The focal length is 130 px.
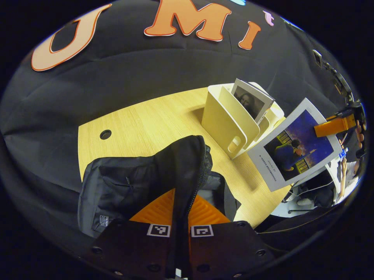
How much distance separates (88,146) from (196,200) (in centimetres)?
51.6

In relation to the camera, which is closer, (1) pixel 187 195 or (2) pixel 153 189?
(1) pixel 187 195

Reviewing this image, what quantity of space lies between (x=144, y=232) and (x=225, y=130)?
43.2cm

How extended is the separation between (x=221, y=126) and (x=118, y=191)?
41.8 cm

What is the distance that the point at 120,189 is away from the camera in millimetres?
279

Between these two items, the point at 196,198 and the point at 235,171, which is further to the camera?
the point at 235,171

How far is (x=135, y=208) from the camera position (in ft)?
0.820

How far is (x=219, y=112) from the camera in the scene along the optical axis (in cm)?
42.2

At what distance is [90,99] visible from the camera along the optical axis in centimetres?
38.9

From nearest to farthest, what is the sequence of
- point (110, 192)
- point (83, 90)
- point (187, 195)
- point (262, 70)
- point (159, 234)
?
point (159, 234) → point (187, 195) → point (110, 192) → point (83, 90) → point (262, 70)

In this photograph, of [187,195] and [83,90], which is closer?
[187,195]

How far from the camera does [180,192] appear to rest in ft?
0.390

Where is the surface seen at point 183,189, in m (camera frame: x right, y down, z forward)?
(-0.003, 0.059, 0.122)

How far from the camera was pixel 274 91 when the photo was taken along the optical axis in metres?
0.795

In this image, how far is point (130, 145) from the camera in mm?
447

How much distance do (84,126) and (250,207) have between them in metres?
0.845

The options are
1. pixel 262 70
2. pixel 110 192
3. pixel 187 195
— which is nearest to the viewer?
pixel 187 195

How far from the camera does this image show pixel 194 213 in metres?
0.089

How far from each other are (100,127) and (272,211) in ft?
2.868

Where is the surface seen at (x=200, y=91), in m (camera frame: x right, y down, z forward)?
(0.093, -0.358, 0.747)

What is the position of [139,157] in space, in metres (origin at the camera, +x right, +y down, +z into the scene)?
(-0.141, 0.059, 0.346)

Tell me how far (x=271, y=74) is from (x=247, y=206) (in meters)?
0.960

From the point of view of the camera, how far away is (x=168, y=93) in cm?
65.1
